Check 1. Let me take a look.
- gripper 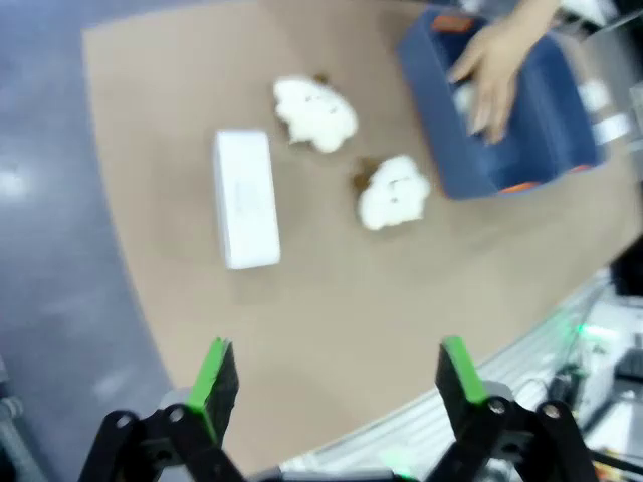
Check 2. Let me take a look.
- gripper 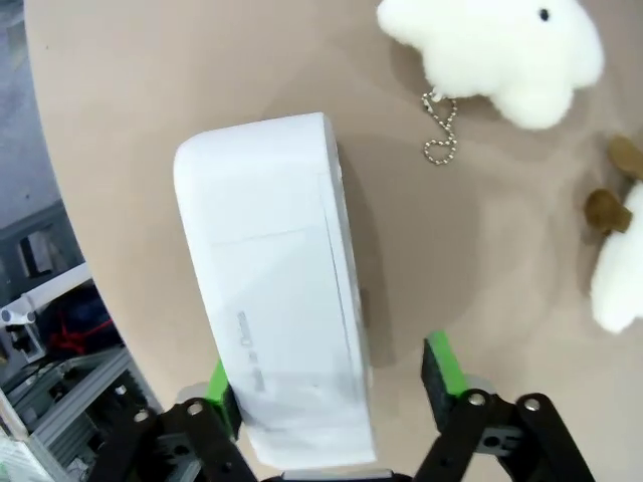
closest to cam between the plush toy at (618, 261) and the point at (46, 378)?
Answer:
The plush toy at (618, 261).
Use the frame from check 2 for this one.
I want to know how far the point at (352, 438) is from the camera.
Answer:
~12.1 cm.
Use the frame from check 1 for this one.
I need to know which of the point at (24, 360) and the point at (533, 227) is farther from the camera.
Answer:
The point at (24, 360).
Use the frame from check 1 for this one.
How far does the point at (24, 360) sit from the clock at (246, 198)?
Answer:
~135.9 cm.
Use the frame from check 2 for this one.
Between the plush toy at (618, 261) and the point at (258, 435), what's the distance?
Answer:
~17.2 cm.
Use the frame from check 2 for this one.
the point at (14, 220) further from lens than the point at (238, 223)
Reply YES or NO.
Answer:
YES.
